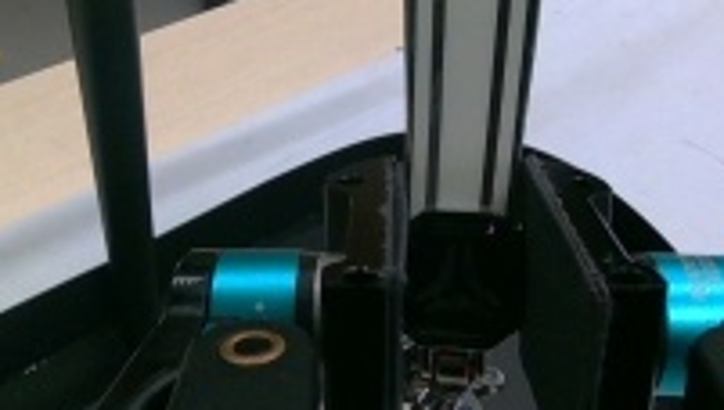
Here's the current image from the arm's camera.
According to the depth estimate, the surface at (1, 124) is 30.3 cm from the camera.
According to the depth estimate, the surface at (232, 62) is 34.6 cm from the camera.
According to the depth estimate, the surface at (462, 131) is 8.7 cm from the camera.
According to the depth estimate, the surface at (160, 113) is 32.0 cm from the camera.
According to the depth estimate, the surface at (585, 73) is 34.9 cm from the camera.
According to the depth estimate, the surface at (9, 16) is 124.0 cm from the camera.
